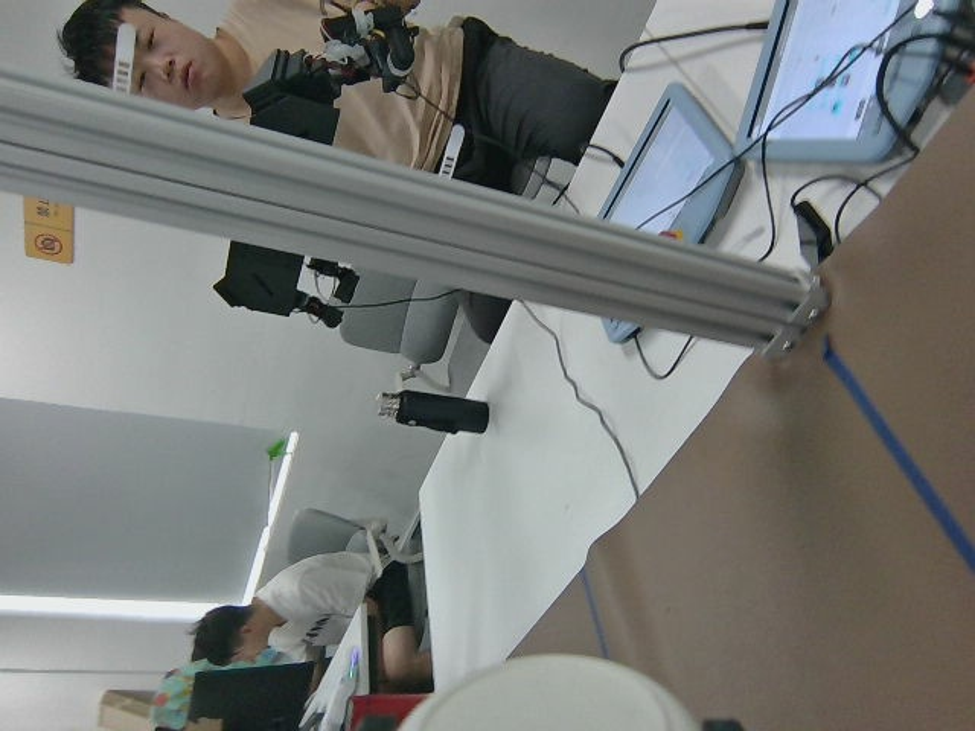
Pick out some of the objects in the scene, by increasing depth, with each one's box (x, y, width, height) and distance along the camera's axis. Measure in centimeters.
white round object: [399, 655, 302, 76]; 18.2 cm
aluminum extrusion bar: [0, 65, 826, 282]; 37.2 cm
gray tablet monitor: [736, 0, 213, 163]; 69.1 cm
gray tablet monitor: [599, 84, 144, 259]; 88.5 cm

